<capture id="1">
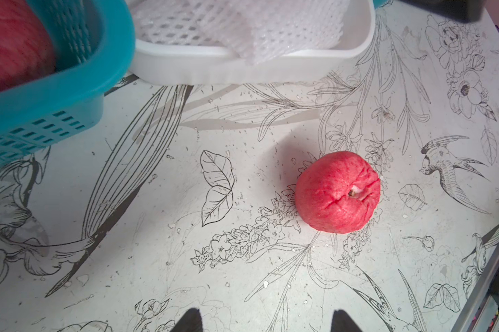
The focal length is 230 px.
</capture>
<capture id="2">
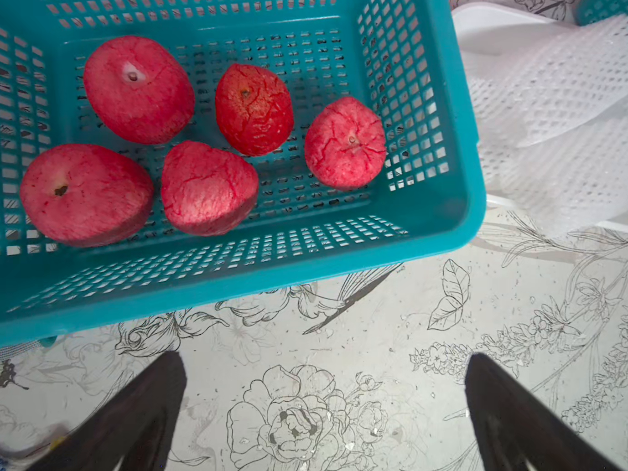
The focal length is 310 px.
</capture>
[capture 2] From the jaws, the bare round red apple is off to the left as seen in the photo.
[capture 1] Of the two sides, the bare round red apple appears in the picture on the right.
